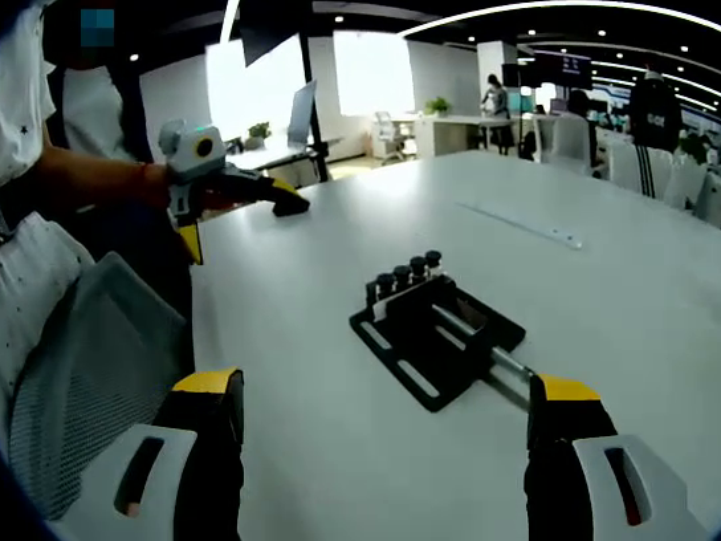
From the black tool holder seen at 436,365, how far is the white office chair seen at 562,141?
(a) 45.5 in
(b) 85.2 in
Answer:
b
